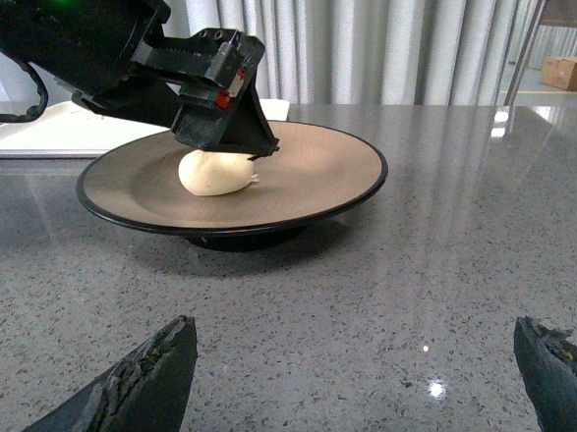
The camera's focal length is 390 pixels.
Input: Along the approach axis only, how far from the fingertips to the plate at (324, 176)?
Options: 36 mm | 127 mm | 239 mm | 67 mm
Output: 239 mm
